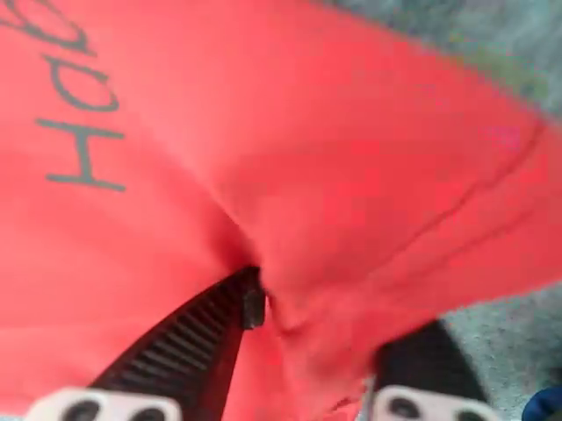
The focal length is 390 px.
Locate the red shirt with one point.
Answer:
(263, 132)

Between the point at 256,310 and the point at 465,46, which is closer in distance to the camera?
the point at 465,46

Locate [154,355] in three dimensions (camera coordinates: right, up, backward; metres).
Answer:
(-0.030, -0.032, -0.088)

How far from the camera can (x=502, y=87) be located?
79 mm

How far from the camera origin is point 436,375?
0.09 metres

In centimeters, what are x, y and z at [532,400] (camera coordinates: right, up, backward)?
(9.9, -7.7, -16.1)

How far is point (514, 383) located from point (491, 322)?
0.05m

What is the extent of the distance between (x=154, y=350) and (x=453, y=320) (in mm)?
93

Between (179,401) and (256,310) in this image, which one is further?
(256,310)

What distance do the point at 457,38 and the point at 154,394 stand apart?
9.0 cm

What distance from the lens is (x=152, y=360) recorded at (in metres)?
0.09

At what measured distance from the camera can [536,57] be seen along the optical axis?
74 mm

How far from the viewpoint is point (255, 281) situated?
0.12 meters

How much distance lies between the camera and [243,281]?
121mm

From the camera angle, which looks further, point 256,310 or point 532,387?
point 532,387

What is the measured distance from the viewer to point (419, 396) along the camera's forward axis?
7.8cm

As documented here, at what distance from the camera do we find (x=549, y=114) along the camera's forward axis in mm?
81
